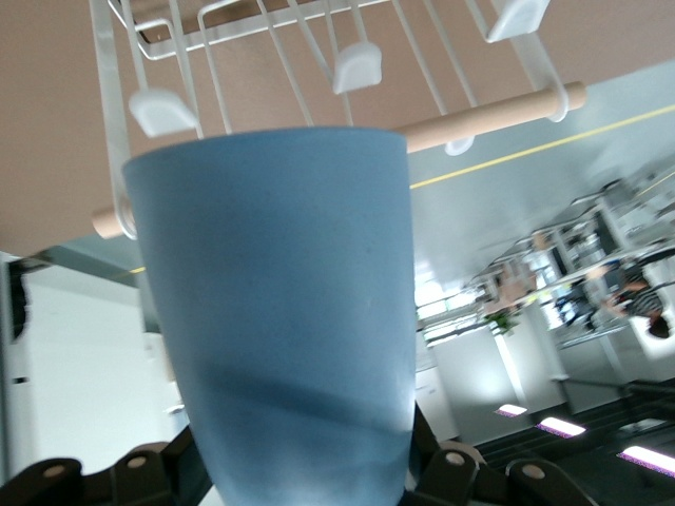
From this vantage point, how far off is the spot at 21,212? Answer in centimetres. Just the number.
45.2

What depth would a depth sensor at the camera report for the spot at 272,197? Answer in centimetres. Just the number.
7.9

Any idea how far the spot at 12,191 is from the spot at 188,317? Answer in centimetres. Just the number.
45.1

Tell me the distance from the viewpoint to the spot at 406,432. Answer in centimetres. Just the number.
11.1

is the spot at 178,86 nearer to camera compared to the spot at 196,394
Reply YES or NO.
NO.

